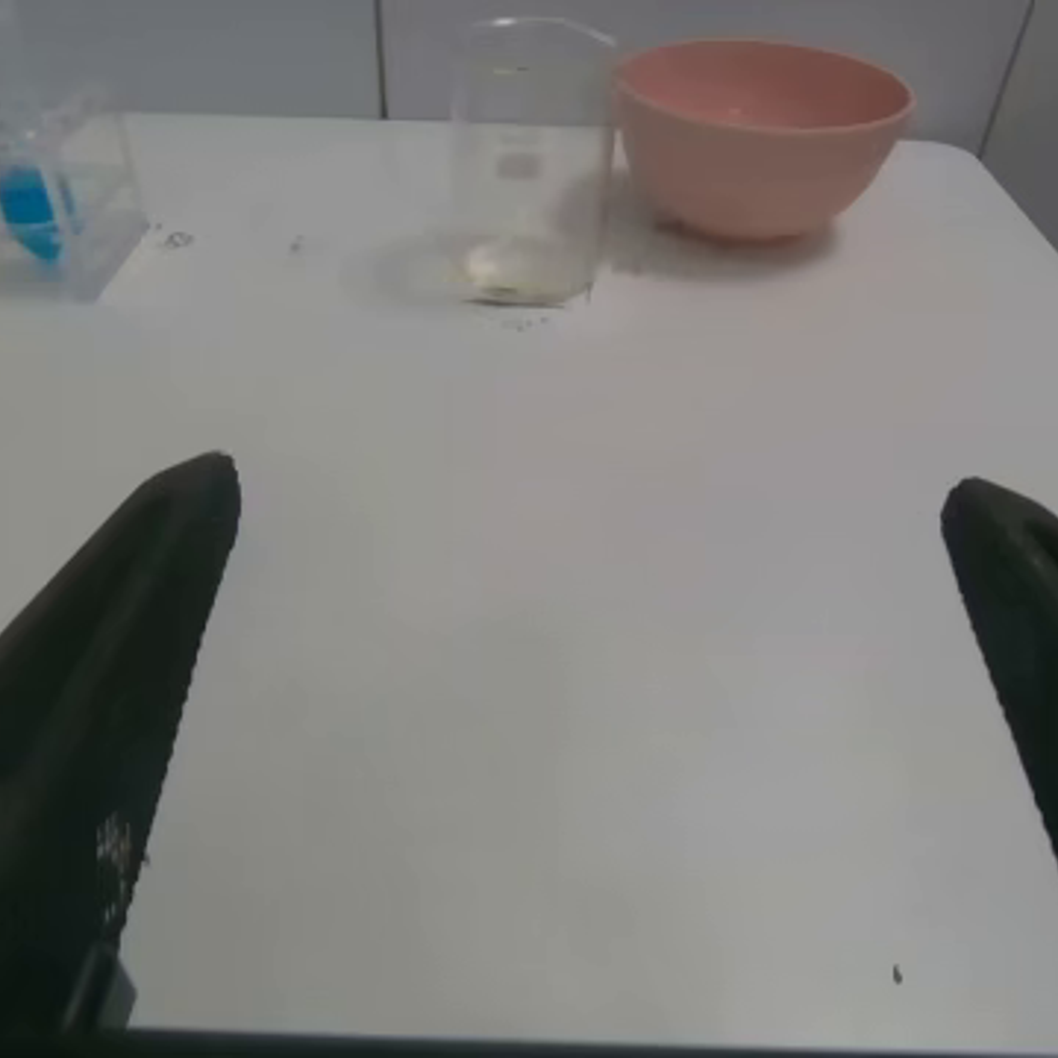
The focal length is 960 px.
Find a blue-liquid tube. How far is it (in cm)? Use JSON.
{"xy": [10, 127], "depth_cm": 40.6}
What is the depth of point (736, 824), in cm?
24.7
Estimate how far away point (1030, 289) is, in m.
0.470
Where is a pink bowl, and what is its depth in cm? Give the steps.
Location: (789, 148)
Edge pixels: (624, 141), (894, 141)
Span in the image = 894 − 624 = 270 px
True span ≈ 12.6 cm
Depth = focal length × true span / span in the image = 960 × 12.6 / 270 = 44.8 cm
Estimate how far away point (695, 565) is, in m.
0.320
